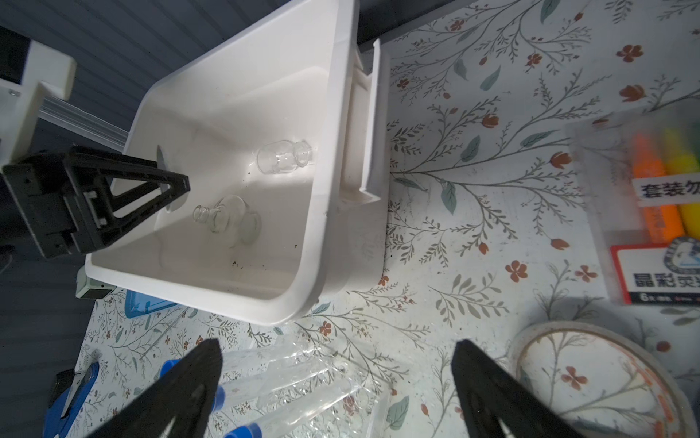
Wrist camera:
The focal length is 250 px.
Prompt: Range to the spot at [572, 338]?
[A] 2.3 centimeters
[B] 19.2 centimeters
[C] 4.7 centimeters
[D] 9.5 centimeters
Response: B

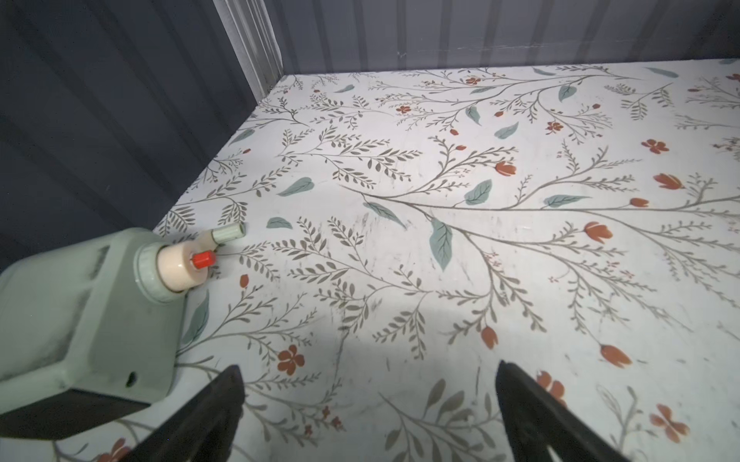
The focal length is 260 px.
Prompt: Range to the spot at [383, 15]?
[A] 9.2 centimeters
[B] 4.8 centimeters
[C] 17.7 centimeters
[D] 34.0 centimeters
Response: D

